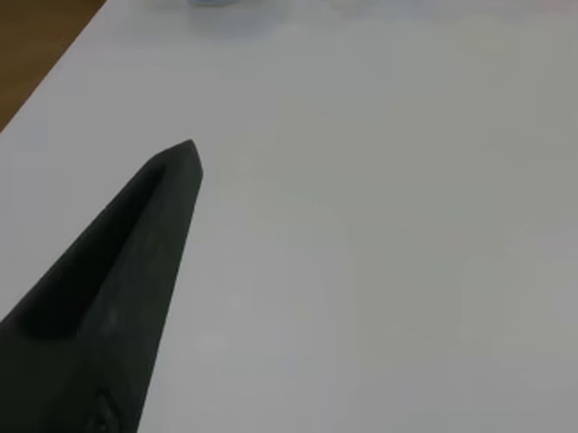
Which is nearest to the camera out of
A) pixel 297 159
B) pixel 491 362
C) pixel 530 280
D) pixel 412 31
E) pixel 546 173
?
pixel 491 362

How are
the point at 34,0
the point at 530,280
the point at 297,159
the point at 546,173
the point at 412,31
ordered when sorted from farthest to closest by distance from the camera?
the point at 34,0 → the point at 412,31 → the point at 297,159 → the point at 546,173 → the point at 530,280

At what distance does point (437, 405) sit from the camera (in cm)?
23.2

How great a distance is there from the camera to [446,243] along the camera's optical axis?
290mm

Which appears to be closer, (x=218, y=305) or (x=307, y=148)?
(x=218, y=305)

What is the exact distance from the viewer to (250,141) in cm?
37.0

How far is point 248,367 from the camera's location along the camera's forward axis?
25.9 centimetres

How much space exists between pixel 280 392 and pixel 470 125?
0.21m

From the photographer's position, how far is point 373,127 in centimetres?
36.5

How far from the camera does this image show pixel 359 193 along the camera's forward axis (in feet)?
1.07

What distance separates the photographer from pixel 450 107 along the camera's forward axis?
37.1cm

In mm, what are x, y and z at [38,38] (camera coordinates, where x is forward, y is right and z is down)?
(2143, -865, -630)

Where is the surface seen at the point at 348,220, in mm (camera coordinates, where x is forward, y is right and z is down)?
(311, 33, 2)

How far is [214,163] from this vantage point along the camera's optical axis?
360 millimetres

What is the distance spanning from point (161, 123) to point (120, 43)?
0.13m

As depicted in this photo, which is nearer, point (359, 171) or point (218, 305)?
point (218, 305)

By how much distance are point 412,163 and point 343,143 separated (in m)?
0.05

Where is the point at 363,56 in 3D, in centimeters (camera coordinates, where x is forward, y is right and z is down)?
(42.8, 5.7, -12.2)

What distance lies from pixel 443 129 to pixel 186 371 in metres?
0.21

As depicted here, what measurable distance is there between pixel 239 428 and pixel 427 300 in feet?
0.33

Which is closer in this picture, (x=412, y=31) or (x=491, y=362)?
(x=491, y=362)

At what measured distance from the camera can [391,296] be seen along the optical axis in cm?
27.2

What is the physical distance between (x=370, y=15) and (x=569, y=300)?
0.31m
